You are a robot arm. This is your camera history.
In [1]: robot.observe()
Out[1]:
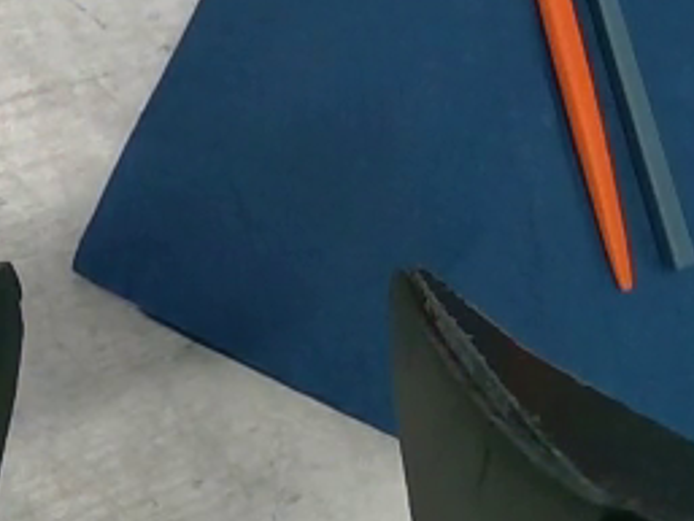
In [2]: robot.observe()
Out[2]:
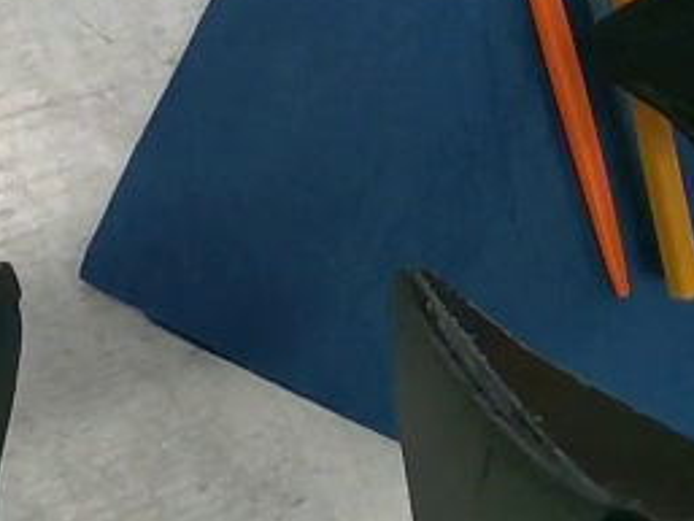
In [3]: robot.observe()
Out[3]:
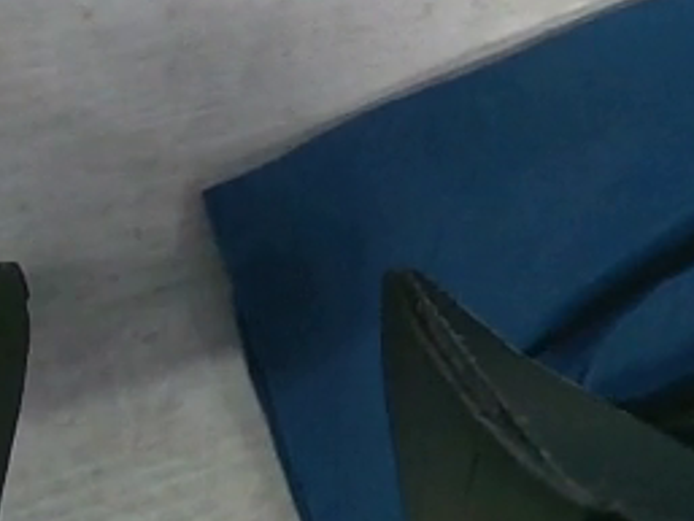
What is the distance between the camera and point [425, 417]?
121 millimetres
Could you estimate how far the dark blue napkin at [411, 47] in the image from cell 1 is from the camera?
259 millimetres
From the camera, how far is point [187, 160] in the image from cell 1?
241 millimetres
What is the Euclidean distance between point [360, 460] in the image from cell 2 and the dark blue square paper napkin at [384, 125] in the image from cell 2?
82 millimetres
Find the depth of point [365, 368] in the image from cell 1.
257 millimetres
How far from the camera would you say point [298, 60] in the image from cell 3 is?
156 millimetres
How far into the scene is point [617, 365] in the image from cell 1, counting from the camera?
279 millimetres
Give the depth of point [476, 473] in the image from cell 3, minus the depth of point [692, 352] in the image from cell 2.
-195 millimetres
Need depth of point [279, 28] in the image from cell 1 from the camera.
247 millimetres
